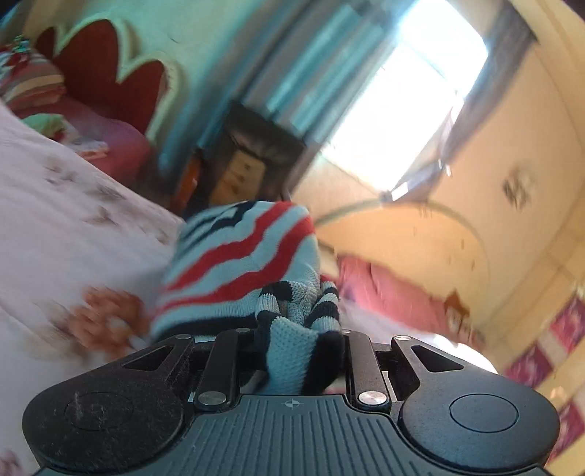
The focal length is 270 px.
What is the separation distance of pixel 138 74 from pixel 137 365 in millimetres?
1640

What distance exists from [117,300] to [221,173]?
1050 mm

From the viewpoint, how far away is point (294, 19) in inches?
39.45

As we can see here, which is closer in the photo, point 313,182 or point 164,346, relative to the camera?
point 164,346

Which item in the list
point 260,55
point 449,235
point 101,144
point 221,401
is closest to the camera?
point 221,401

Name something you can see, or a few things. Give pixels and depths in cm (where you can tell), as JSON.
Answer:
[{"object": "sweater", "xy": [238, 256]}, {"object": "dark armchair", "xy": [256, 147], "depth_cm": 120.9}, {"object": "red heart-shaped headboard", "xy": [102, 70], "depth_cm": 100.7}, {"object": "sheet", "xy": [55, 220]}]

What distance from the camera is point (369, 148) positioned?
1.508m

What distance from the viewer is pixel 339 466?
0.043 m

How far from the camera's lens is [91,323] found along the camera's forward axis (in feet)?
0.665

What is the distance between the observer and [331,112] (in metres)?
1.269

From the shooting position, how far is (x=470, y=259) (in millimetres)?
1848

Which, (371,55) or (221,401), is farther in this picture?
(371,55)

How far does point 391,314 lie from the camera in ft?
4.897

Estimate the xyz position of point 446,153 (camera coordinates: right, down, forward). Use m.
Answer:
(0.935, -0.618, 1.404)

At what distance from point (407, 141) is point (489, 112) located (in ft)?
2.099

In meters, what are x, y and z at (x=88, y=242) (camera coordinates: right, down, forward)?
(-0.247, -0.015, 0.263)

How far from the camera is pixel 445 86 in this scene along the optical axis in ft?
4.171

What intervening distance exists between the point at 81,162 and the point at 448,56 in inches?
74.62
